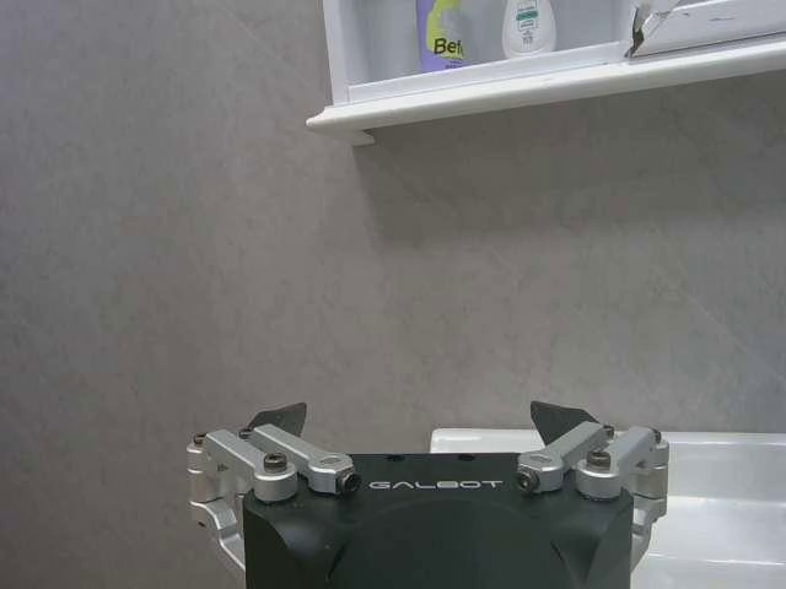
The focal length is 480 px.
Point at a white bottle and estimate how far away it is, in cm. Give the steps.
Location: (531, 25)
Endpoints: (504, 29), (555, 29)
Size in the image = 555 - 504 = 51 px
Actual size ≈ 4.7 cm
Depth = focal length · actual size / size in the image = 480 · 4.7 / 51 = 44.2 cm
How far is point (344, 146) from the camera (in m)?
0.591
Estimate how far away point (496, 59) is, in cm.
52.8
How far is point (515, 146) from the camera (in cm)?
54.1
